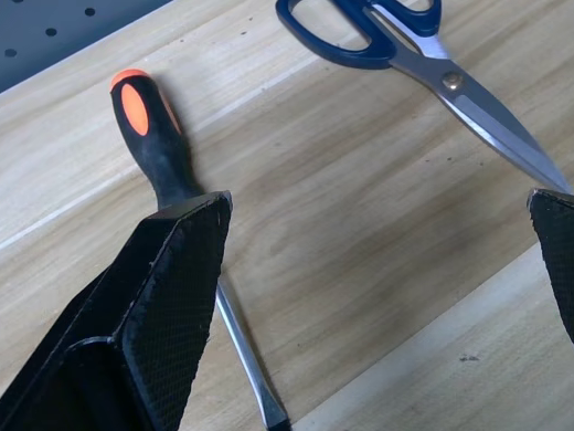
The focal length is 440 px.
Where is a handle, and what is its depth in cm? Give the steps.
Pixel: (150, 132)
Opposite edges: (128, 148), (178, 125)
Size in the image = sqrt((178 - 128)^2 + (148 - 125)^2) = 55 px
Actual size ≈ 2.4 cm
Distance = focal length * actual size / size in the image = 440 * 2.4 / 55 = 19.2 cm
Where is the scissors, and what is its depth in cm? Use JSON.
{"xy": [471, 104], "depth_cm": 19.6}
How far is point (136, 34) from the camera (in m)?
0.264
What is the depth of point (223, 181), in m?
0.204
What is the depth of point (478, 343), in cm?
15.7
